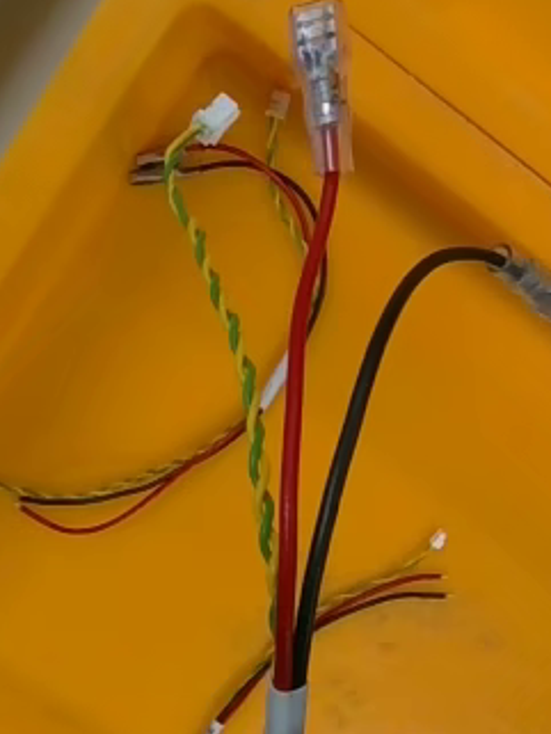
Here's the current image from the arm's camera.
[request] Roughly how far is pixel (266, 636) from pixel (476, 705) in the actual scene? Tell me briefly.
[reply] About 8.2 centimetres.
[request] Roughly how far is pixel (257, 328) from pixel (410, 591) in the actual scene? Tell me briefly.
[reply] About 10.9 centimetres.
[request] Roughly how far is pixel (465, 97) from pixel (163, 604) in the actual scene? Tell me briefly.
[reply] About 20.5 centimetres.
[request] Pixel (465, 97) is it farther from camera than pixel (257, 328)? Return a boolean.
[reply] False
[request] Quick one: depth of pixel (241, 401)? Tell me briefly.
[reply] Roughly 30.4 centimetres from the viewpoint.
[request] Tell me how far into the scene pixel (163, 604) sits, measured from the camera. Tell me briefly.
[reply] 32.5 centimetres from the camera.
